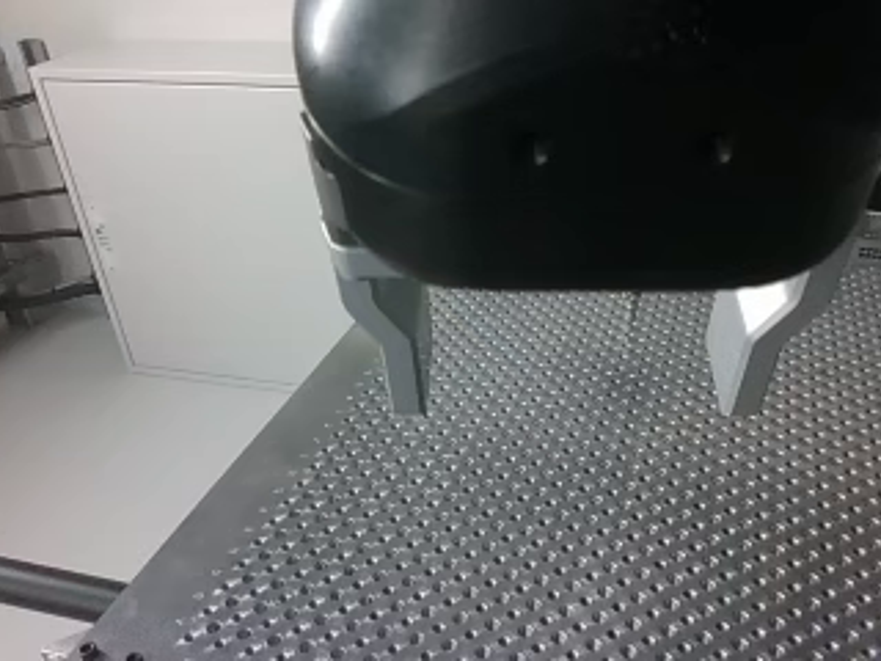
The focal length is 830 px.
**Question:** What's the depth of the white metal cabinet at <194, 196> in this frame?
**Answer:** About 1679 mm

